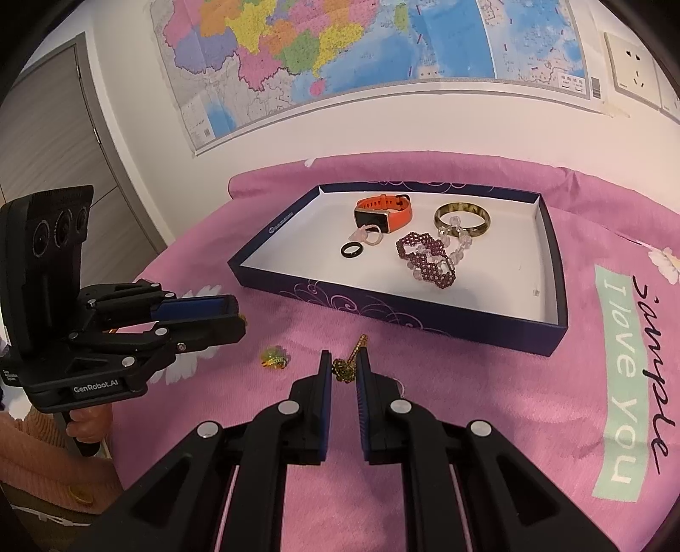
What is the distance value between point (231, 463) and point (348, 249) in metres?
0.229

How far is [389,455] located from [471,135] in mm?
379

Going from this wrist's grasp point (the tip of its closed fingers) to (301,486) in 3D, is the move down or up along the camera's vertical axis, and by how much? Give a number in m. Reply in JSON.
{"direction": "down", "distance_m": 0.073}

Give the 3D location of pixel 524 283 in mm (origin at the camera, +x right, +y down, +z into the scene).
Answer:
(148, -8, 174)

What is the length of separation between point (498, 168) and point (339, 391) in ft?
1.088

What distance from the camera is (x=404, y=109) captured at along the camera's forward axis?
30.2 centimetres

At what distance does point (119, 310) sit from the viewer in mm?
131

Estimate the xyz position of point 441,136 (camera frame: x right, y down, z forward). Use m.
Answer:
(0.143, -0.226, 0.304)

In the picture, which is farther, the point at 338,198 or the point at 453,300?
the point at 338,198

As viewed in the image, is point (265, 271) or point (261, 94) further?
point (261, 94)

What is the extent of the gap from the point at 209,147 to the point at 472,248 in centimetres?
70.3

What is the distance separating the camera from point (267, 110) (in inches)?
16.13

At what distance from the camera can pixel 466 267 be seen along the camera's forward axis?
20.5 centimetres

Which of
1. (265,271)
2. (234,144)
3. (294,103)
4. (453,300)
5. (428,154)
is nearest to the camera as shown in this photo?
(453,300)

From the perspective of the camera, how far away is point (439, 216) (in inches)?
10.38

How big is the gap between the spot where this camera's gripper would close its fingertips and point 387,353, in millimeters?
50

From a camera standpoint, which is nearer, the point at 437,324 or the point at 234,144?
the point at 437,324

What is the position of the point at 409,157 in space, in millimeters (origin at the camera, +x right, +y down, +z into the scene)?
(101, -203, 340)

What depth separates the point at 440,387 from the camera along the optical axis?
0.464ft

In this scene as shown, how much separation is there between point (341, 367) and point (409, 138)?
0.355 m

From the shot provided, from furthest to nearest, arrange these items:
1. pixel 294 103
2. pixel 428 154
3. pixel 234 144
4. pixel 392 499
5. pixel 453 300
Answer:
pixel 234 144 > pixel 294 103 > pixel 428 154 > pixel 453 300 > pixel 392 499

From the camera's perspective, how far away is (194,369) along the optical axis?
7.95 inches

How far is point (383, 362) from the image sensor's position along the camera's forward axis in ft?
0.544

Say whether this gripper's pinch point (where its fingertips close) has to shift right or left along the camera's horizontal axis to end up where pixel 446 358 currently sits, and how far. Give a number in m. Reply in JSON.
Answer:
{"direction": "right", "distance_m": 0.066}

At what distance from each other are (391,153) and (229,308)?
0.339 metres

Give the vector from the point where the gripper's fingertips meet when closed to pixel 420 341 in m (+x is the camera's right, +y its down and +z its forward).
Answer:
(0.053, -0.005, 0.040)

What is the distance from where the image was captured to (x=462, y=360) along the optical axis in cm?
14.9
